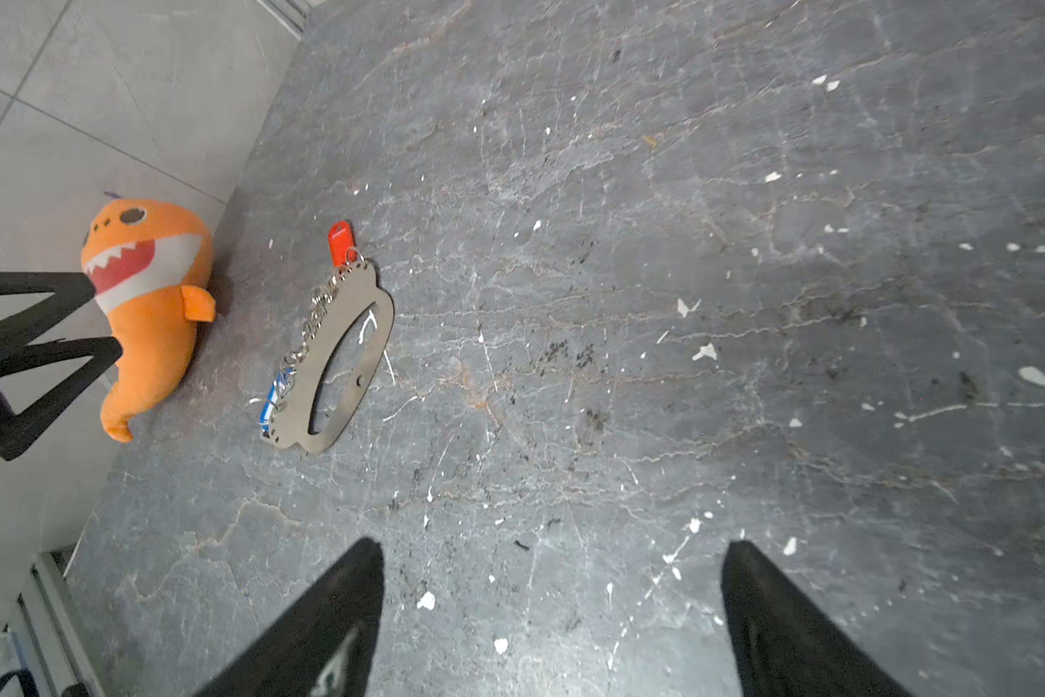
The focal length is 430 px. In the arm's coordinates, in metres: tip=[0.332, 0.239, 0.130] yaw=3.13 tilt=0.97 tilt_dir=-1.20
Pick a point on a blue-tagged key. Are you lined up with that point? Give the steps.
Blue-tagged key: pixel (272, 404)
Where the gripper would land if lowered straight down: (676, 532)
Offset right in the picture ≈ -0.329 m
Offset up in the picture ≈ 0.087 m
Picture right, in the arm's axes = (cos(yaw), sin(yaw)) = (cos(3.13), sin(3.13)) = (-1.000, 0.012)
Picture up, in the arm's axes = (-sin(yaw), cos(yaw)) = (-0.012, -1.000)
Move = offset right × picture right + offset up × picture up = -0.329 × (-1.000, 0.012) + 0.087 × (-0.012, -1.000) = (0.328, -0.091) m
Target = tip + move = (0.332, 0.239) + (0.328, -0.091) = (0.660, 0.148) m
Length of the move = √(0.328² + (-0.091)²) = 0.340 m
Lined up (within 0.02 m)? 0.340 ≥ 0.02, so no
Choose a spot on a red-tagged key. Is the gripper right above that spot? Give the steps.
Red-tagged key: pixel (342, 242)
Where the gripper would land if lowered straight down: (676, 532)
Offset right in the picture ≈ -0.270 m
Offset up in the picture ≈ 0.215 m
Picture right, in the arm's axes = (cos(yaw), sin(yaw)) = (cos(3.13), sin(3.13)) = (-1.000, 0.012)
Picture up, in the arm's axes = (-sin(yaw), cos(yaw)) = (-0.012, -1.000)
Move = offset right × picture right + offset up × picture up = -0.270 × (-1.000, 0.012) + 0.215 × (-0.012, -1.000) = (0.267, -0.218) m
Target = tip + move = (0.332, 0.239) + (0.267, -0.218) = (0.599, 0.021) m
Length of the move = √(0.267² + (-0.218)²) = 0.345 m
Lined up (within 0.02 m)? 0.345 ≥ 0.02, so no
